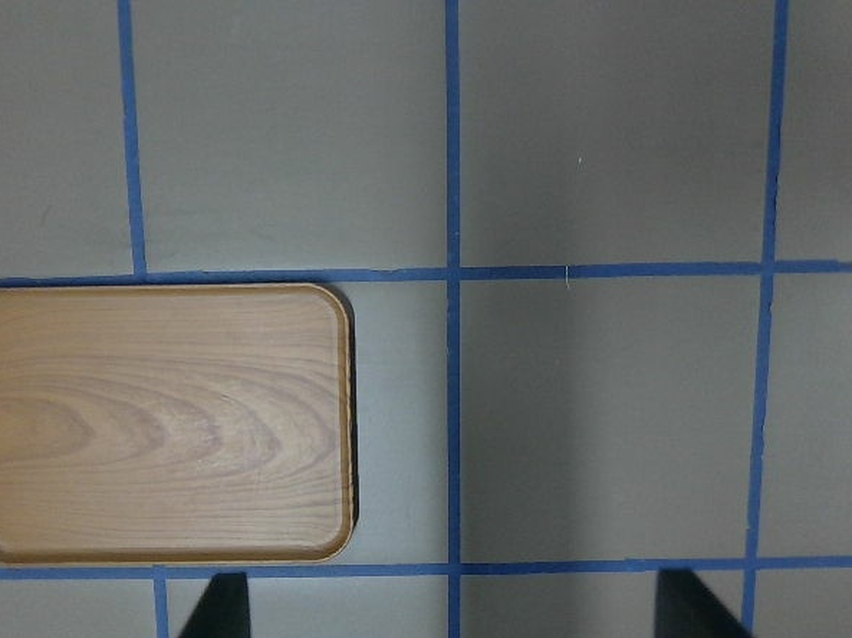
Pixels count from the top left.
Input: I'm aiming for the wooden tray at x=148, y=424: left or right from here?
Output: That's left.
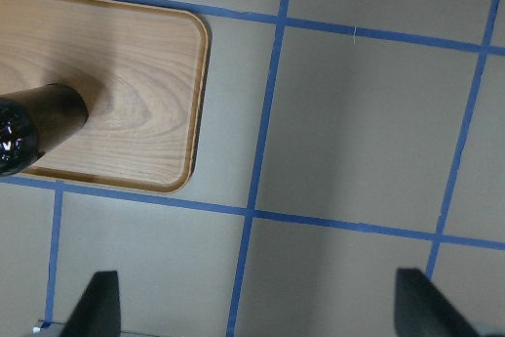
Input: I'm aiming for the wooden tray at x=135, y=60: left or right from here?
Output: That's left.
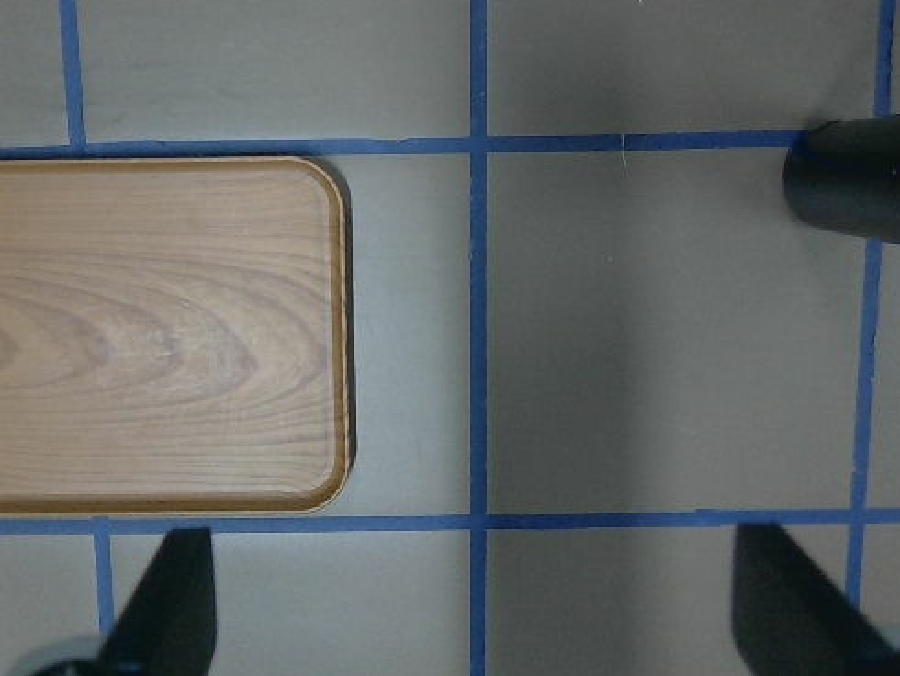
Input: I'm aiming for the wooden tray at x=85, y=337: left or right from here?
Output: That's left.
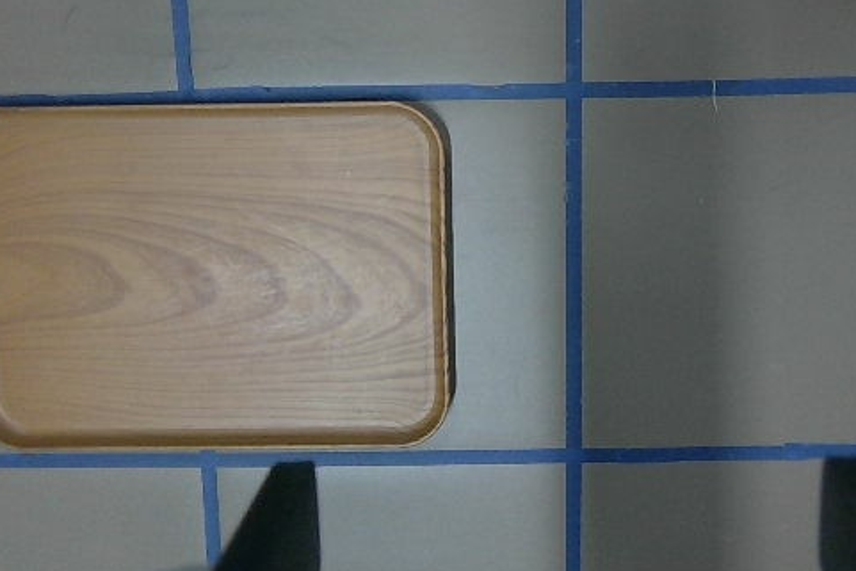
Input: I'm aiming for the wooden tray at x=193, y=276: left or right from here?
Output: That's left.
